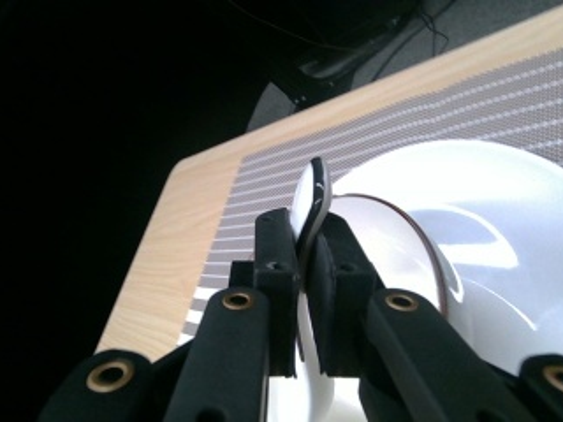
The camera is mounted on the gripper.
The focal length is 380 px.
range to the thin white handle at column 312, row 211 (centimetres) = 9
dist the point at column 514, row 208 to the thin white handle at column 312, row 211 (centimetres) = 14
depth order the point at column 336, row 136 vs the point at column 321, row 80 - farther = point at column 321, row 80
